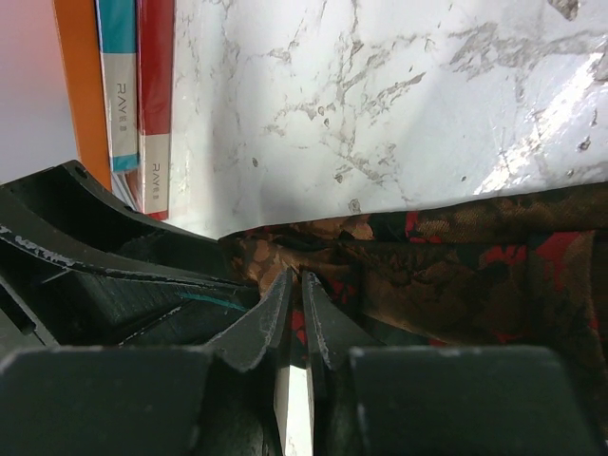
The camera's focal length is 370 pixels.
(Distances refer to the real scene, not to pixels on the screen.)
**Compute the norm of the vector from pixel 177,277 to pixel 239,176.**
81 mm.

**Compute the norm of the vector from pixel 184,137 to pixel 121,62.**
60 mm.

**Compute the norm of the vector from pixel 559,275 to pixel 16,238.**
163 mm.

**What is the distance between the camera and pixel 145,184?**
306 mm.

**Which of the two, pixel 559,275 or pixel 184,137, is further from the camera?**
Pixel 184,137.

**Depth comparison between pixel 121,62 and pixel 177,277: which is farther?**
Pixel 121,62.

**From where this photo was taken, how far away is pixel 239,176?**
219 mm.

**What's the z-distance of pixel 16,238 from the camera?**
127 mm.

